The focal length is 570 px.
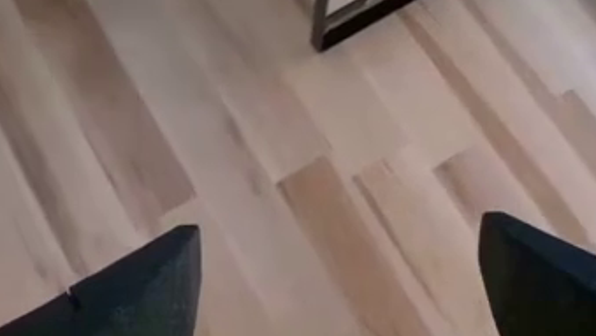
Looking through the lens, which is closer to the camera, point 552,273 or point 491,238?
point 552,273

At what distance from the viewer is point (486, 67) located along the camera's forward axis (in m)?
0.383

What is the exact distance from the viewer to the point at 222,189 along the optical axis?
0.359 metres

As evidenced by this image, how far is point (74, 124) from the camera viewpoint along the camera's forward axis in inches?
14.38

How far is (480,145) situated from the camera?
371 millimetres

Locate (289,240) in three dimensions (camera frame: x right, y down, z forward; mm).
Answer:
(-6, 44, 353)

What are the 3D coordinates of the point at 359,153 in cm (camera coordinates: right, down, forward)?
(3.9, -0.9, 36.7)

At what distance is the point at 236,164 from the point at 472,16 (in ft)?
0.628

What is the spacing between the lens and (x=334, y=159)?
36.6 cm

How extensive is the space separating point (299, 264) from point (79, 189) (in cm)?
14.5

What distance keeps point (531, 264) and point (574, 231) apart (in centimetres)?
30.6

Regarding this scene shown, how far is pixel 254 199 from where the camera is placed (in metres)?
0.358

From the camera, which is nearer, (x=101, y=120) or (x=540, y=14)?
(x=101, y=120)

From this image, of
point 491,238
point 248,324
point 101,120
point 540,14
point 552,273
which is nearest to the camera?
point 552,273

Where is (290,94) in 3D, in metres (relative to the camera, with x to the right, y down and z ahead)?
(-0.005, -0.049, 0.375)

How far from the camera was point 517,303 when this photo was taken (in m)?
0.092

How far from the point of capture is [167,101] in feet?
1.218

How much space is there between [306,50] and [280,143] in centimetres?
6.8

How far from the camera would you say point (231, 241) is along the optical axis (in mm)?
352

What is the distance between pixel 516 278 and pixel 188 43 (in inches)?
12.78

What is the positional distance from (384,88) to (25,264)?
250 millimetres

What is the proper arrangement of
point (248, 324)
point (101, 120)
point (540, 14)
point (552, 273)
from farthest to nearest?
point (540, 14), point (101, 120), point (248, 324), point (552, 273)

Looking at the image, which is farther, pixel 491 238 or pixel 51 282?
pixel 51 282
